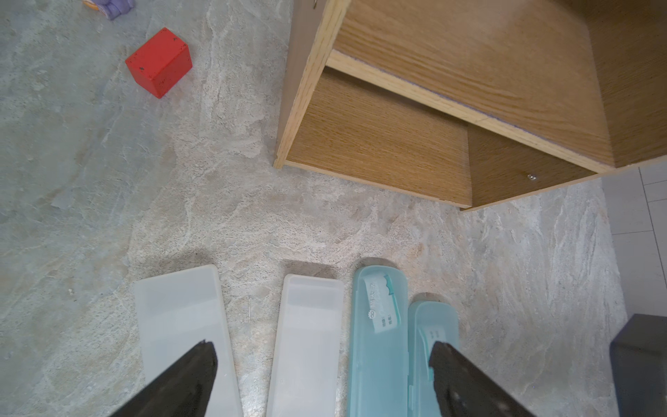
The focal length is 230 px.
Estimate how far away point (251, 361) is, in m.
0.24
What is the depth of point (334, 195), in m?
0.31
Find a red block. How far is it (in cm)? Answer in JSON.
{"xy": [158, 61], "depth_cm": 23.7}
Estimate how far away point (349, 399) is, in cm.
26.6
